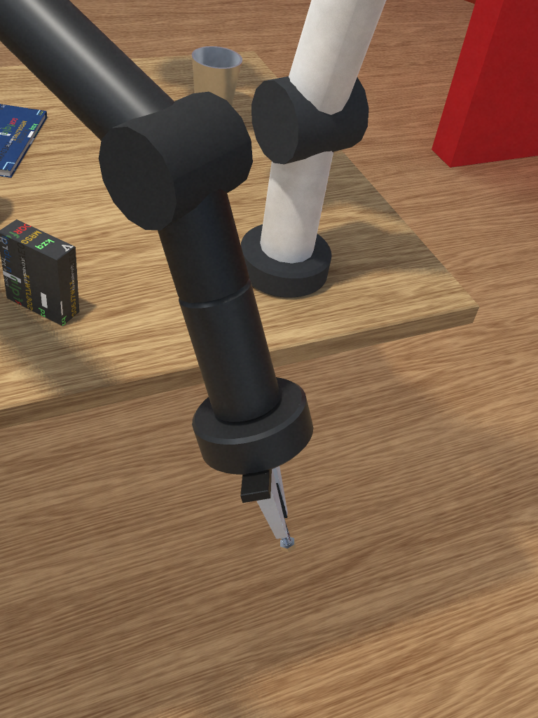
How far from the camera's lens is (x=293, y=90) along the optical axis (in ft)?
2.384

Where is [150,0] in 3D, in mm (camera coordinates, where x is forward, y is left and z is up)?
(3527, 533, 1610)

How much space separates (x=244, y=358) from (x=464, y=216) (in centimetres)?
228.9

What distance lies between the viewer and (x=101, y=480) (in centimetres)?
165.9

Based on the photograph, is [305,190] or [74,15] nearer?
[74,15]

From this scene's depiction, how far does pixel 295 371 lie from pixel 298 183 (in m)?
1.186

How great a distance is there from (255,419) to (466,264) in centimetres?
205.0

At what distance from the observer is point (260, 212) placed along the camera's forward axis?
0.990 meters

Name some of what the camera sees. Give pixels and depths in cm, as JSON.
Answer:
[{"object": "cup", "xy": [216, 76], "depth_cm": 108.3}]

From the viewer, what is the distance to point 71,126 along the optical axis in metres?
1.082

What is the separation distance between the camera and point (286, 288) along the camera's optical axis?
0.863 meters

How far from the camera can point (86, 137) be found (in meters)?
1.066

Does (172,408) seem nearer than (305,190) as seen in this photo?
No

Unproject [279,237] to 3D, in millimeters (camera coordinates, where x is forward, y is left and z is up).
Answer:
(845, -12, 131)

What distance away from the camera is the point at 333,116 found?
0.744 meters

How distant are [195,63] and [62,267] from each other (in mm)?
468

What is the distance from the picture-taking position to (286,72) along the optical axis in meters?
3.172

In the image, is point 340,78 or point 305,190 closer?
point 340,78
